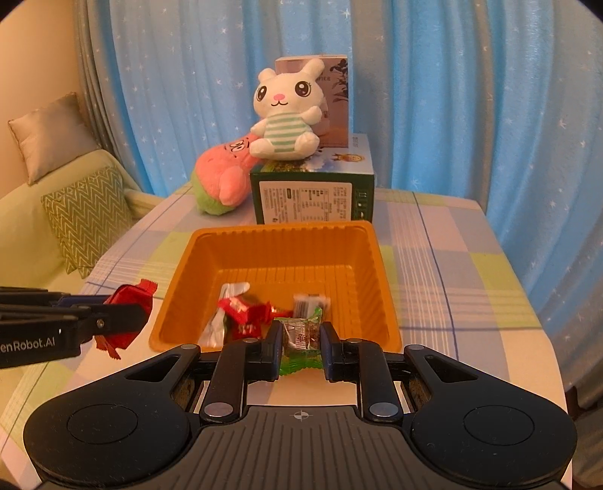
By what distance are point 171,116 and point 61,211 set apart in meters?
0.616

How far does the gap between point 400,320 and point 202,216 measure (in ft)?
1.518

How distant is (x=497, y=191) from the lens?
1.948 feet

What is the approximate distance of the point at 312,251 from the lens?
42.4cm

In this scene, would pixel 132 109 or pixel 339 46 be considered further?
pixel 132 109

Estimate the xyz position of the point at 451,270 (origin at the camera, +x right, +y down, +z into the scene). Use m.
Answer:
(0.248, 0.016, 0.419)

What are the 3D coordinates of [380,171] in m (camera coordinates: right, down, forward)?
(0.199, -0.224, 0.663)

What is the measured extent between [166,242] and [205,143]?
1.964ft

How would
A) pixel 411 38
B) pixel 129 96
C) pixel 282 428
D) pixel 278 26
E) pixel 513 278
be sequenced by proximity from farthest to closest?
pixel 129 96 > pixel 278 26 > pixel 411 38 > pixel 513 278 > pixel 282 428

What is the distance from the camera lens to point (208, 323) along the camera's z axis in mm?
349

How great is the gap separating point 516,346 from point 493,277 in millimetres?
139

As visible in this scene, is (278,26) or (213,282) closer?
(213,282)

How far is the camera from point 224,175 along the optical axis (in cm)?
52.2

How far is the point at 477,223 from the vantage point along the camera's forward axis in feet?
1.705

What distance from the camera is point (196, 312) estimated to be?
36.8 cm

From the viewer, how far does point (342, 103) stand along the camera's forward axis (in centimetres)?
46.6

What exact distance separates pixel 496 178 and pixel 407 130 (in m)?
0.263

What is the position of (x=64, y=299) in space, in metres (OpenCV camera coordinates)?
(-0.173, 0.028, 0.150)

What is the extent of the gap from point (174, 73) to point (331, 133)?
2.493ft

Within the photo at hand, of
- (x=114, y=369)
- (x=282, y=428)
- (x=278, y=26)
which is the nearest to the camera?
(x=282, y=428)

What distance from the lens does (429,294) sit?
0.386 m

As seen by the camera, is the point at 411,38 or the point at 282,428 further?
the point at 411,38

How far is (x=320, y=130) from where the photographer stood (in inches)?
19.98
